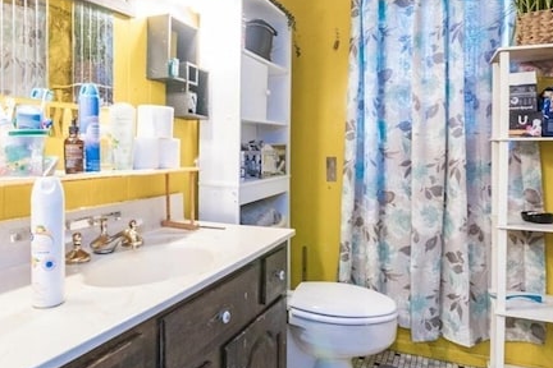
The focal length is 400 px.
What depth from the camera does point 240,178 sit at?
5.37ft

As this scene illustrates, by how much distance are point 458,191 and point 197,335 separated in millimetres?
1490

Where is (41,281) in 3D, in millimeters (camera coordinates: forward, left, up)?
(720, 427, -176)

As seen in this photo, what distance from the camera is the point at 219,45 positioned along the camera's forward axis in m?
1.60

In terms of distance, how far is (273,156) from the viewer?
2.05 m

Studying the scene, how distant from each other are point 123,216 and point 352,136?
50.4 inches

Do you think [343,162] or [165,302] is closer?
[165,302]

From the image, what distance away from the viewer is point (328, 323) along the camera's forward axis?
164 cm

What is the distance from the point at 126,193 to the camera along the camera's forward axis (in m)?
1.33

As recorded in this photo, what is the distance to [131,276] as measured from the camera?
1.10 m

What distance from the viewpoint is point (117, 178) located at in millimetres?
1279

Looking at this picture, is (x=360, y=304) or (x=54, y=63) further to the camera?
(x=360, y=304)

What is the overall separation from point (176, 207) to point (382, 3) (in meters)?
1.51

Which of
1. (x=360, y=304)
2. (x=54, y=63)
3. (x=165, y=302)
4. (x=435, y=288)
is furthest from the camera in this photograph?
(x=435, y=288)

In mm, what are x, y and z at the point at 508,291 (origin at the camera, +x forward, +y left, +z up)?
(1918, -1080, -497)

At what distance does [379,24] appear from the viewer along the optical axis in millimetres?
2058

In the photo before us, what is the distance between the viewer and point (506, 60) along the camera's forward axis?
168cm

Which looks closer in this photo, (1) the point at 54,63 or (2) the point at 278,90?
(1) the point at 54,63

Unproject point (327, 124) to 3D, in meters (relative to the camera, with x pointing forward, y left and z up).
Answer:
(2.29, -0.29, 0.35)

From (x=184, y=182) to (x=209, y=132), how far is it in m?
0.23

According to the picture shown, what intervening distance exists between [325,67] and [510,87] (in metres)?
0.94

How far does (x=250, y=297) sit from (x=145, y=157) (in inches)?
20.6

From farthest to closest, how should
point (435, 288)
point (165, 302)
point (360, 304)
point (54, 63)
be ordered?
point (435, 288) > point (360, 304) > point (54, 63) > point (165, 302)
